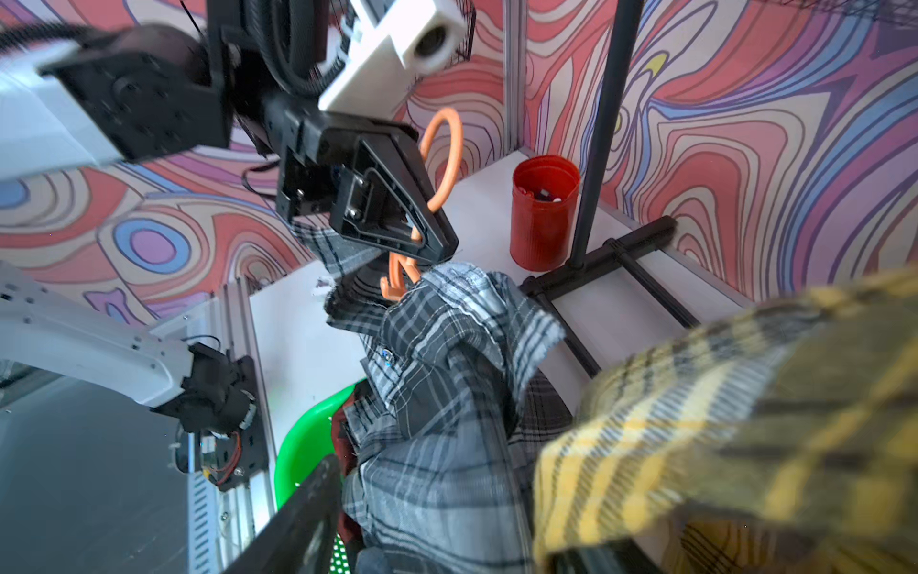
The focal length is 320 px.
Relative to the gripper, where exactly is the grey plaid shirt located at (441, 503): left/right, above/below, ahead/behind in cm?
left 0.2, then down 5.5, then forward 2.4

